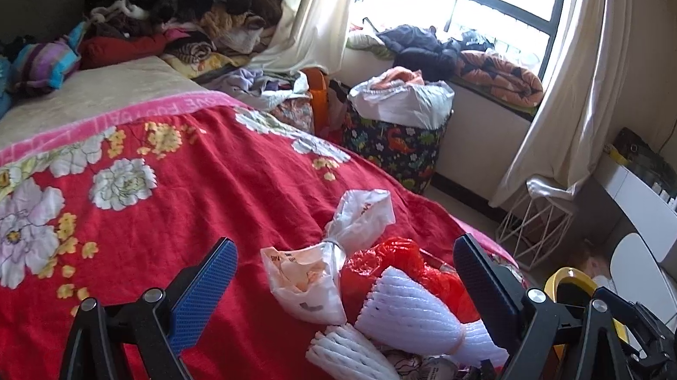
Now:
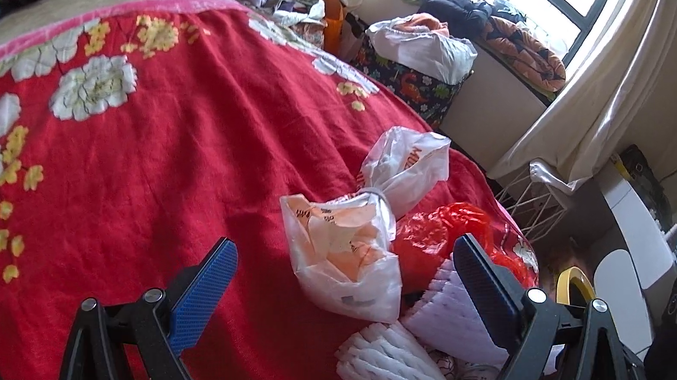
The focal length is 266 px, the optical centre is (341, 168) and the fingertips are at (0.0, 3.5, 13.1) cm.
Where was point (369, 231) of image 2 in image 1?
[320, 265]
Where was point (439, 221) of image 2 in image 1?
[373, 253]
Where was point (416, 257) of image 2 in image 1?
[357, 278]
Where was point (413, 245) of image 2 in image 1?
[352, 271]
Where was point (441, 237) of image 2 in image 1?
[375, 263]
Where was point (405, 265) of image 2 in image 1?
[349, 285]
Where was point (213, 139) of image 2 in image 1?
[219, 219]
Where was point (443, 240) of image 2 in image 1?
[377, 266]
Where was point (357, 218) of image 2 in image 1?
[310, 258]
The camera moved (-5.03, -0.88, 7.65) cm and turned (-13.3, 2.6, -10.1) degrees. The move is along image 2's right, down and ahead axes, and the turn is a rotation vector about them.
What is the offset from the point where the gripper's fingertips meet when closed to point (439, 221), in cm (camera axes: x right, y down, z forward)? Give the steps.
In image 1: (373, 253)
Lens distortion: small
With the camera's turn undone = (373, 253) rotated by (13.3, -2.6, 10.1) degrees = (350, 192)
Parallax in x = 350 - 439 = -89 px
Pixels from centre = 350 - 341 = 9 px
Depth = (focal length * move right - pixels from centre * move ahead) / parallax = (266 * (-5.03) - 9 * 7.65) / (-89) = (-1337.98 - 68.85) / (-89) = -1406.83 / (-89) = 15.8 cm
Right of the camera: about 6.2 cm
Down from the camera: about 3.4 cm
Offset = (right, down, depth) - fingertips = (6.2, 3.4, 15.8) - (0.0, 3.5, 13.1) = (6.2, -0.1, 2.7) cm
Between the fingers? no
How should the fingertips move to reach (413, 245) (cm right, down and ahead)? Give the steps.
In image 1: (352, 271)
Lens distortion: small
With the camera's turn undone = (352, 271) rotated by (13.3, -2.6, 10.1) degrees = (328, 204)
Parallax in x = 328 - 413 = -85 px
Pixels from centre = 328 - 341 = -13 px
Depth = (focal length * move right - pixels from centre * move ahead) / parallax = (266 * (-5.03) - (-13) * 7.65) / (-85) = (-1337.98 - (-99.45)) / (-85) = -1238.53 / (-85) = 14.6 cm
Right of the camera: about 4.1 cm
Down from the camera: about 4.5 cm
Offset = (right, down, depth) - fingertips = (4.1, 4.5, 14.6) - (0.0, 3.5, 13.1) = (4.1, 1.0, 1.5) cm
Between the fingers? maybe
